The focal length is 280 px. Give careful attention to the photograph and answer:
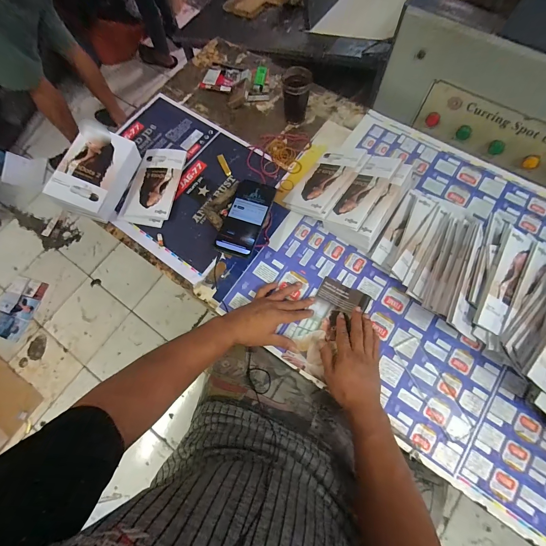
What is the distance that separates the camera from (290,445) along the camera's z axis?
41.3 cm

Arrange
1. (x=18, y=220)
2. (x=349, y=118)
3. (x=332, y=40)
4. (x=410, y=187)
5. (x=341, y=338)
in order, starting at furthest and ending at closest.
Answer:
(x=18, y=220), (x=332, y=40), (x=349, y=118), (x=410, y=187), (x=341, y=338)

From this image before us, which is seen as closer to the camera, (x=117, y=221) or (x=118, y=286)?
(x=117, y=221)

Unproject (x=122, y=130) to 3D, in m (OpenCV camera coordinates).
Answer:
(-0.373, -0.353, 0.681)

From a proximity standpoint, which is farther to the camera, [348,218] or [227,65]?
[227,65]

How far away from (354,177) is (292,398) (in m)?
0.44

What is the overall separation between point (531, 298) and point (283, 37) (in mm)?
1028

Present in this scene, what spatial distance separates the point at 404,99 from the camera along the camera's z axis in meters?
0.65

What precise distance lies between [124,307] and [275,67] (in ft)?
3.73

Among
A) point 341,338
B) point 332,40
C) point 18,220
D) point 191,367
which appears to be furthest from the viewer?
point 18,220

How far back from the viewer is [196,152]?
2.136 feet

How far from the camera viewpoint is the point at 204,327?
0.43 metres

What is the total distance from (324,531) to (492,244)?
49.9cm

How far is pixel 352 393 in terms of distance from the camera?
0.42 m

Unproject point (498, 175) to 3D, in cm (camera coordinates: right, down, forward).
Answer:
(49.3, -21.3, 60.1)

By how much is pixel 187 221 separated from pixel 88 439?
415 millimetres

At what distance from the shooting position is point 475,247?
460 millimetres

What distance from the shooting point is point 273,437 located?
41.9cm

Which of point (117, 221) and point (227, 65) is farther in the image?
point (227, 65)

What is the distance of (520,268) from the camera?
467 mm

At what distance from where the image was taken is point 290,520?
29.2cm

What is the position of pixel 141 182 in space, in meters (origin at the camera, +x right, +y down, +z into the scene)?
(-0.293, -0.200, 0.612)

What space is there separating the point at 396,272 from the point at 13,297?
5.527ft
